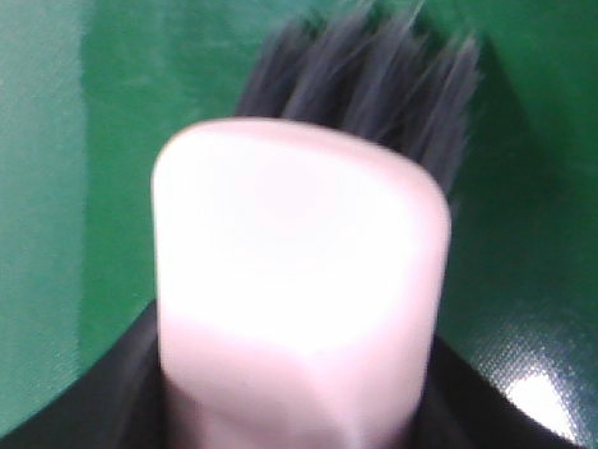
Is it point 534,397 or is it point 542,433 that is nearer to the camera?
point 542,433

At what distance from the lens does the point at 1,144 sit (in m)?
0.15

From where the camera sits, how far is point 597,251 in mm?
126

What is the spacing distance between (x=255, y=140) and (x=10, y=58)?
0.284 ft

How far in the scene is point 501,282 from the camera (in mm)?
136

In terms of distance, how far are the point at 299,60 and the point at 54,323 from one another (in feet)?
0.36

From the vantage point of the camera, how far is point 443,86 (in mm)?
116

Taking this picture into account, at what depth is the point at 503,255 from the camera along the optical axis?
13.3cm

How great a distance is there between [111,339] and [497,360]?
0.10 metres

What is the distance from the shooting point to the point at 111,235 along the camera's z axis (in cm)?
15.8

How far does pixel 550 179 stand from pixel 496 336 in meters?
0.04

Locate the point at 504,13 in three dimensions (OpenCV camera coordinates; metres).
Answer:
(0.036, -0.037, 0.111)

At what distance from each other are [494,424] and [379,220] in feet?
0.09

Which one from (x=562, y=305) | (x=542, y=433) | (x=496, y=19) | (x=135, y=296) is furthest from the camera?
(x=135, y=296)

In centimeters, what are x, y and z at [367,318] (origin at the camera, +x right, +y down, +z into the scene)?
(0.9, 1.3, 8.6)

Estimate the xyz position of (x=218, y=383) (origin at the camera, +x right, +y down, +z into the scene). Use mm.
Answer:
(-12, 23, 94)

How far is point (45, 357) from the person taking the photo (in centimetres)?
18.7

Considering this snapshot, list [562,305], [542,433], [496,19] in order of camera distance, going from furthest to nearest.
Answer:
1. [562,305]
2. [496,19]
3. [542,433]

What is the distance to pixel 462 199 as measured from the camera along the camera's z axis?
12.9 cm

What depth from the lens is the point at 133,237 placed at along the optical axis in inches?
6.16

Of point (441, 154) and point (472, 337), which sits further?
point (472, 337)

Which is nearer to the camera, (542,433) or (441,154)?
(542,433)

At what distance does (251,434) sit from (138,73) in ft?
0.26
